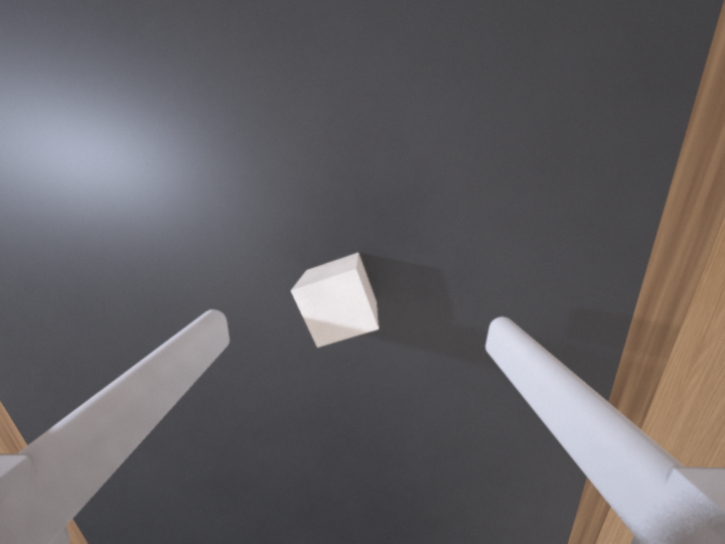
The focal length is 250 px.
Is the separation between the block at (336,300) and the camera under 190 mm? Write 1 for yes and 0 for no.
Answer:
1
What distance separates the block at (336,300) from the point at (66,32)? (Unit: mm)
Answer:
161
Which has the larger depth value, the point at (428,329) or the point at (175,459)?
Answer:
point at (175,459)
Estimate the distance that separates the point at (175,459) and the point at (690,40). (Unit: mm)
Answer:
363
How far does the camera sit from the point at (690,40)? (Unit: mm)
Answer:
104
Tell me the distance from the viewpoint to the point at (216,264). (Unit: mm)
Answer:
136
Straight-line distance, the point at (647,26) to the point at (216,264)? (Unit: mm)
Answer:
220
